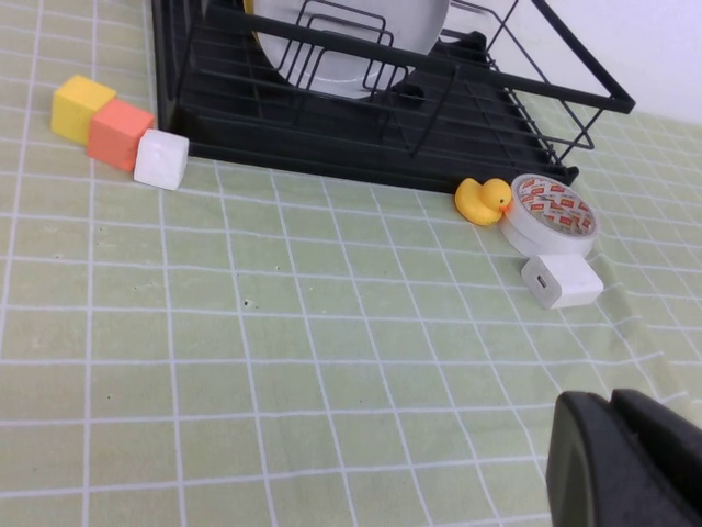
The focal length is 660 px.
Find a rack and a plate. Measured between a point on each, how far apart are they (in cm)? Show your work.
Rack: at (454, 121), depth ≈ 69.4 cm
Plate: at (412, 22), depth ≈ 66.0 cm
Offset across the image ≈ 10.1 cm
Depth offset = 69.4 - 66.0 = 3.4 cm
Total distance = √(offset across the image² + depth offset²) = √(10.1² + 3.4²) = 10.7 cm
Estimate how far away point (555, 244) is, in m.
0.61
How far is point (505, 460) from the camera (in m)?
0.45
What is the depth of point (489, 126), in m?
0.71
